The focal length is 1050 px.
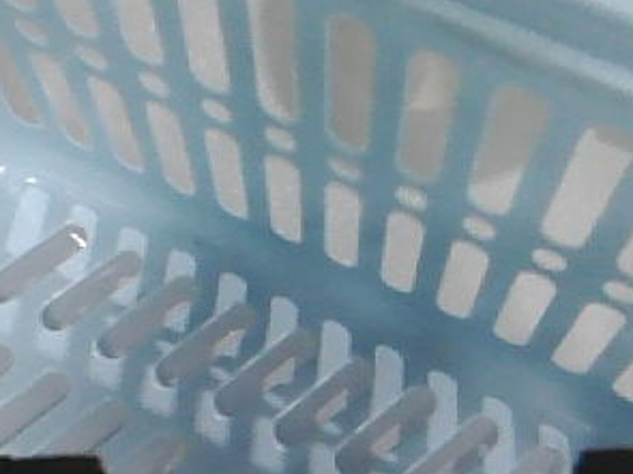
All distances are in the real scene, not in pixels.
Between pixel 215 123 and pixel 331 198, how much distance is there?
0.04 meters

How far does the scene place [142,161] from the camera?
342mm

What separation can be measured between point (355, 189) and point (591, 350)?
0.286 ft

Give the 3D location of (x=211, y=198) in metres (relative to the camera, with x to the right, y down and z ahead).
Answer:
(-0.034, -0.012, 0.341)

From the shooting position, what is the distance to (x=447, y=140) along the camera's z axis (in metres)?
0.24

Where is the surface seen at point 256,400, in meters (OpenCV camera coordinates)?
(-0.020, 0.053, 0.345)

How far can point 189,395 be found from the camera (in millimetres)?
346

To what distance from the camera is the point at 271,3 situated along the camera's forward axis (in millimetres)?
234

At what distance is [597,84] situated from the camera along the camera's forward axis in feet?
0.65

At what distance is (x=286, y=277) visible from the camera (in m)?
0.35

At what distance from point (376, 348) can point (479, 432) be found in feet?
0.14

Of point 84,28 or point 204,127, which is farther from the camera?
point 204,127

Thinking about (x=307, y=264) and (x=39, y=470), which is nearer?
(x=39, y=470)

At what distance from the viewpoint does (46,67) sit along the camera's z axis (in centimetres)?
30.9

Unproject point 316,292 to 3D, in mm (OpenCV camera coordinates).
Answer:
(0, 19, 354)

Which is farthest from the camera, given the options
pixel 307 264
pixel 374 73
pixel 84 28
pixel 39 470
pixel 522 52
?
pixel 307 264

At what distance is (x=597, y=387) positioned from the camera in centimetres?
32.4

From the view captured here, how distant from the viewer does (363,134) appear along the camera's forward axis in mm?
265

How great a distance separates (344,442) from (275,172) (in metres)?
0.10

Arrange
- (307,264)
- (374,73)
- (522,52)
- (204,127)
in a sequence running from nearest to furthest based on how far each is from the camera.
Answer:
(522,52) → (374,73) → (204,127) → (307,264)

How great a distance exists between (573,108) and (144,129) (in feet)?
0.49

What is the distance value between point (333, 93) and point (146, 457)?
0.487ft
